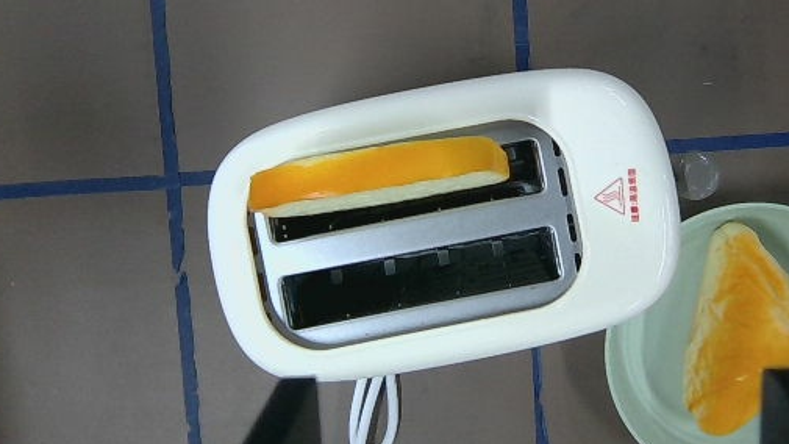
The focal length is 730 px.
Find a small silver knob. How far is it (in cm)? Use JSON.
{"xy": [697, 169], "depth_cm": 36.2}
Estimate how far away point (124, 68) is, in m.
0.49
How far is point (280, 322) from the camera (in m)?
0.34
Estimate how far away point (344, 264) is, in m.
0.34
